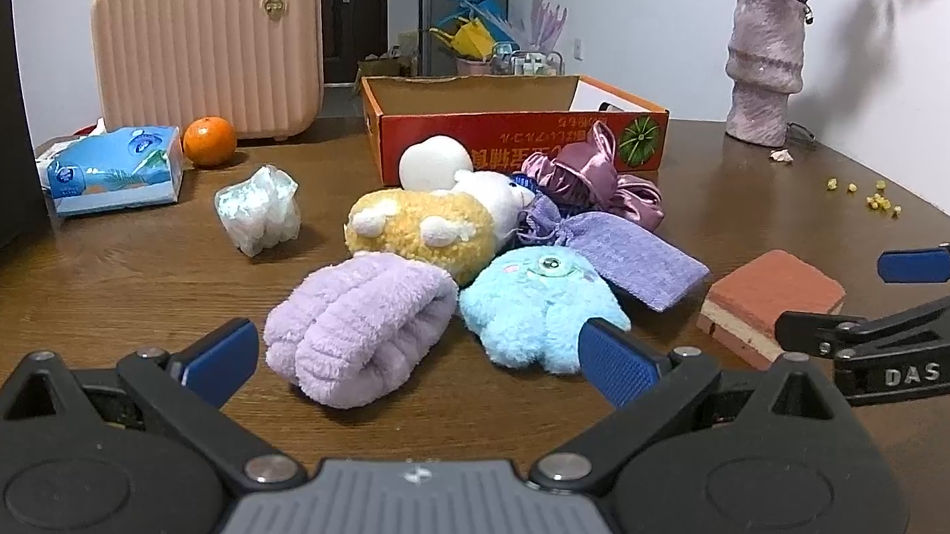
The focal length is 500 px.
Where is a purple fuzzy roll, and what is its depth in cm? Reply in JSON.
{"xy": [357, 326], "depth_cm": 22.0}
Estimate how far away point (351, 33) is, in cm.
467.9
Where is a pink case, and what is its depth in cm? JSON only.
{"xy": [219, 33], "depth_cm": 54.6}
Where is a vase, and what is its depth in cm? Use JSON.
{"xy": [764, 66], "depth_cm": 60.4}
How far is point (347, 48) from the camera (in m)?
4.729
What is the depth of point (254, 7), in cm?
54.0
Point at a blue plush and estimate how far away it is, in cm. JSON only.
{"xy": [529, 305], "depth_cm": 25.4}
